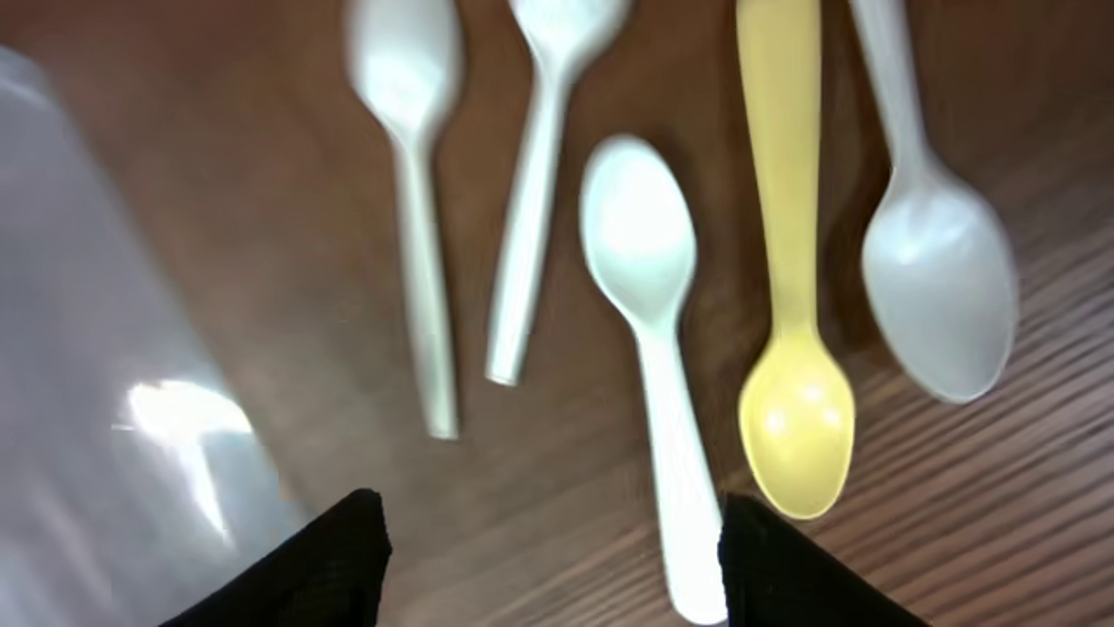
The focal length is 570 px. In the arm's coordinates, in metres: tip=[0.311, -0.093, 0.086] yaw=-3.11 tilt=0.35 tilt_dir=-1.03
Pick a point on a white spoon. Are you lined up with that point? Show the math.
White spoon: pixel (653, 331)
Where the gripper would land: (603, 379)
Error right in the picture: about 0.017 m
Error up in the picture: about 0.018 m
Picture right, in the arm's axes = (cos(yaw), sin(yaw)) = (cos(-3.11), sin(-3.11)) = (-1.000, -0.032)
Picture up, in the arm's axes = (-sin(yaw), cos(yaw)) = (0.032, -1.000)
Move = error right * picture right + error up * picture up = 0.017 * (-1.000, -0.032) + 0.018 * (0.032, -1.000) = (-0.016, -0.019) m
Target = tip + move = (0.311, -0.093) + (-0.016, -0.019) = (0.295, -0.112) m
Length of the move = sqrt((-0.016)^2 + (-0.019)^2) = 0.025 m
Lined up (within 0.02 m)? 0.025 >= 0.02, so no
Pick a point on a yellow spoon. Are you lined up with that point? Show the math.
Yellow spoon: pixel (792, 262)
Where the gripper would land: (603, 379)
Error right in the picture: about 0.055 m
Error up in the picture: about 0.040 m
Picture right, in the arm's axes = (cos(yaw), sin(yaw)) = (cos(-3.11), sin(-3.11)) = (-1.000, -0.032)
Picture up, in the arm's axes = (-sin(yaw), cos(yaw)) = (0.032, -1.000)
Move = error right * picture right + error up * picture up = 0.055 * (-1.000, -0.032) + 0.040 * (0.032, -1.000) = (-0.054, -0.042) m
Target = tip + move = (0.311, -0.093) + (-0.054, -0.042) = (0.257, -0.135) m
Length of the move = sqrt((-0.054)^2 + (-0.042)^2) = 0.068 m
Lined up (within 0.02 m)? 0.068 >= 0.02, so no
